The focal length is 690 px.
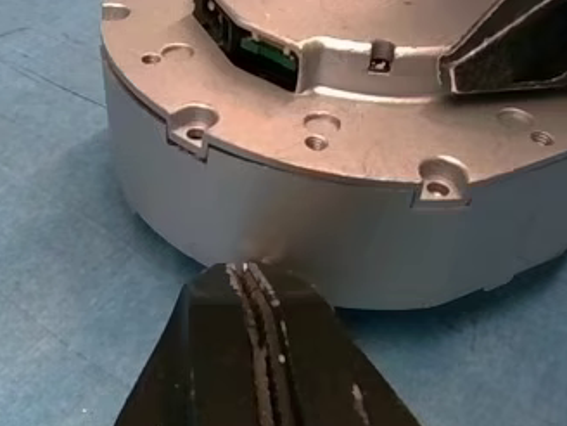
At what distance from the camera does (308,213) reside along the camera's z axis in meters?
0.096

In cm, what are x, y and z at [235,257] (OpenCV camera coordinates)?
(-0.7, 0.7, 10.7)

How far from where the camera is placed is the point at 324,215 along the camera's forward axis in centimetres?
9.5

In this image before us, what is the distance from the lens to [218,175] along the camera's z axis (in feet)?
0.321

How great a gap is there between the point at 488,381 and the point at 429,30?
0.056 metres

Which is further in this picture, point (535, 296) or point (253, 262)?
point (535, 296)

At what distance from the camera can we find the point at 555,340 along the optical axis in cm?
12.2

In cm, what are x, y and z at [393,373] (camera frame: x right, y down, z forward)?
(1.8, 2.6, 11.2)

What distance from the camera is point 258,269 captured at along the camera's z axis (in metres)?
0.099

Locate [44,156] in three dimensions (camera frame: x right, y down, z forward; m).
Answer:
(-0.051, -0.012, 0.142)

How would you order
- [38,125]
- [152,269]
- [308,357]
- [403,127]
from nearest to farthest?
[308,357] < [403,127] < [152,269] < [38,125]

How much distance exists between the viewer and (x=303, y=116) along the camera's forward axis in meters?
0.099

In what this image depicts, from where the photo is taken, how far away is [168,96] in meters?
0.100

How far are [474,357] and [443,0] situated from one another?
58 millimetres

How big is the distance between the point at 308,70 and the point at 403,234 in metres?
0.028

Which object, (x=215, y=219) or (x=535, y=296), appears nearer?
(x=215, y=219)

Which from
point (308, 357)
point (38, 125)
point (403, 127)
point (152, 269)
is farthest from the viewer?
point (38, 125)

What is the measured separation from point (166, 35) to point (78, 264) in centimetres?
4.3

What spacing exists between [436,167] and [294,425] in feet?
0.144

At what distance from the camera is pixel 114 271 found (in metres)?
0.120

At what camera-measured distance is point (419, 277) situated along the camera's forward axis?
103 millimetres

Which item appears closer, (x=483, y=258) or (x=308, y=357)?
(x=308, y=357)

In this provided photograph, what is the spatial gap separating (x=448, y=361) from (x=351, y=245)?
0.032 m
